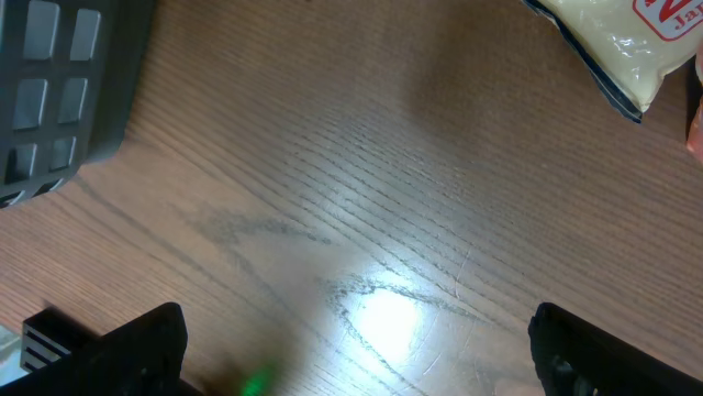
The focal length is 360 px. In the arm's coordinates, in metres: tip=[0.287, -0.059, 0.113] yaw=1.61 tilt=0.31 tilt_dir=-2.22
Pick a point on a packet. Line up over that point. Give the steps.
Packet: at (633, 37)
Where the gripper would land: (403, 202)
Offset right in the picture: about 0.087 m
Offset up in the picture: about 0.082 m
Picture right, in the arm's axes = (cos(yaw), sin(yaw)) = (cos(1.61), sin(1.61)) = (-0.039, 0.999)
Picture up, in the arm's axes = (-sin(yaw), cos(yaw)) = (-0.999, -0.039)
Move = offset right * picture right + offset up * picture up = 0.087 * (-0.039, 0.999) + 0.082 * (-0.999, -0.039) = (-0.085, 0.084) m
Goal = tip + move = (0.287, -0.059) + (-0.085, 0.084) = (0.202, 0.025) m
Distance to move = sqrt((-0.085)^2 + 0.084^2) = 0.120 m
Already lined up (within 0.02 m)? 0.120 >= 0.02, so no
